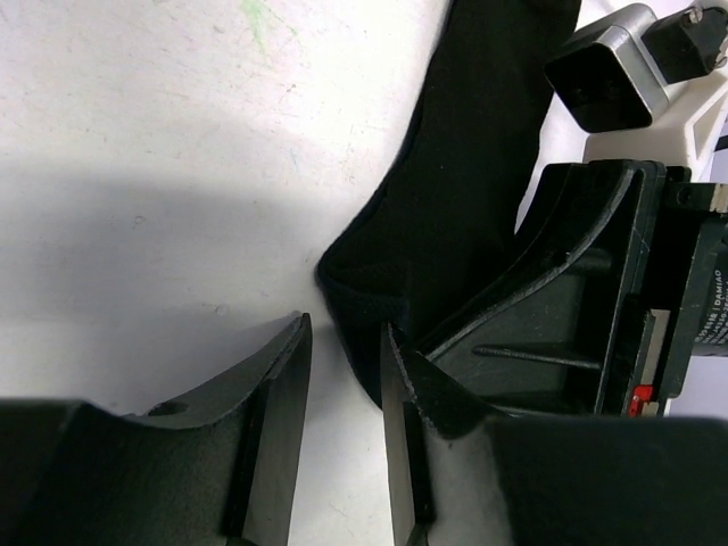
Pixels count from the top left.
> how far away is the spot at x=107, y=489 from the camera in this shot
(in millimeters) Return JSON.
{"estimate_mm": 37}
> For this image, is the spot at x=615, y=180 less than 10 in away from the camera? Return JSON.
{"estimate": true}
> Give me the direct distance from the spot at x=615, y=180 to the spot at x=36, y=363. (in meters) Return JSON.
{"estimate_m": 0.185}
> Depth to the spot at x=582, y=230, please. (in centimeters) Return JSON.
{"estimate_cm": 16.3}
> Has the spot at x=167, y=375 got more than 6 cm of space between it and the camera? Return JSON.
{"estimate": true}
